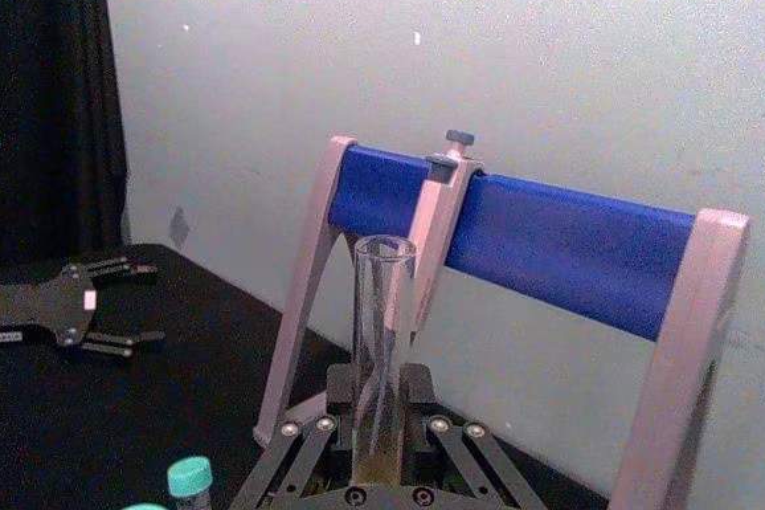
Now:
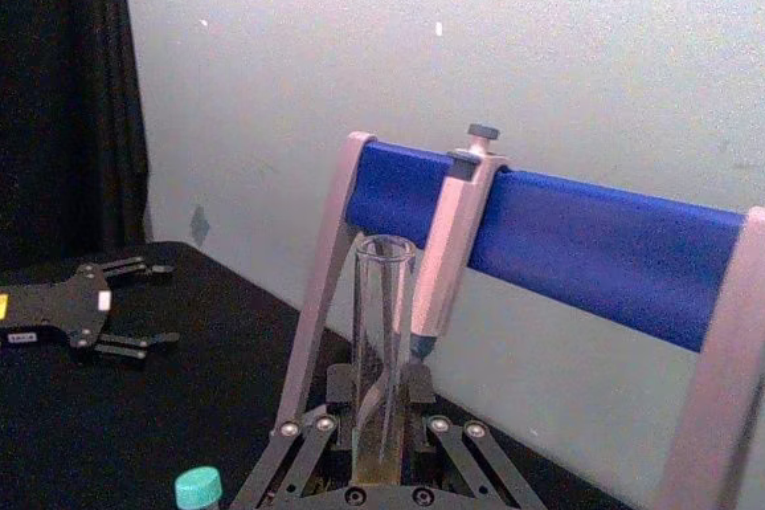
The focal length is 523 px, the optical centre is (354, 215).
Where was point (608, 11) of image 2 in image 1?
[575, 25]
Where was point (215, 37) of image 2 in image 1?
[196, 41]
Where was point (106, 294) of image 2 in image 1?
[92, 294]
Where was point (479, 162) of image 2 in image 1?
[456, 166]
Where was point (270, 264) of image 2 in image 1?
[252, 265]
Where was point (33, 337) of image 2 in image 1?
[19, 336]
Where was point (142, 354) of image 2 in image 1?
[128, 352]
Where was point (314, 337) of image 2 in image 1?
[296, 335]
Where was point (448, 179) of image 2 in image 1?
[426, 182]
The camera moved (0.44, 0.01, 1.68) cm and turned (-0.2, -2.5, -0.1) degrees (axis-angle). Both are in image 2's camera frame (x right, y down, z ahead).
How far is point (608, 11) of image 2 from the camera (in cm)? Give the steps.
In image 1: (575, 25)
Lens distortion: small
Corrected for the turn = (575, 25) rotated by (0.2, 2.5, 0.1) degrees = (603, 20)
Parallax in y = 20 − 11 = 9 px, too small to triangulate
Depth by eye ≈ 36.8 cm
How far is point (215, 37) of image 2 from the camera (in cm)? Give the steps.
In image 1: (196, 41)
Lens distortion: small
Corrected for the turn = (196, 41) rotated by (0.2, 2.5, 0.1) degrees = (221, 41)
Parallax in x = 221 − 215 = 6 px, too small to triangulate
Depth by eye ≈ 75.9 cm
